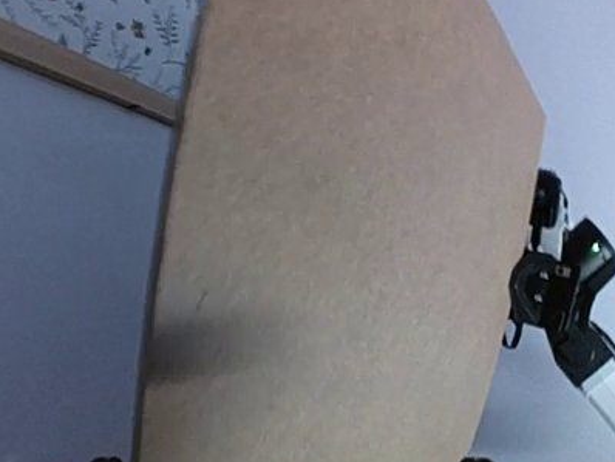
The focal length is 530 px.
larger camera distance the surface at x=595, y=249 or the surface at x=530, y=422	the surface at x=530, y=422
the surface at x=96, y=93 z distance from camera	30.1 cm
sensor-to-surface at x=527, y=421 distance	76.1 cm
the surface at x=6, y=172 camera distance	23.1 cm
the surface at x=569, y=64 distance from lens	75.5 cm
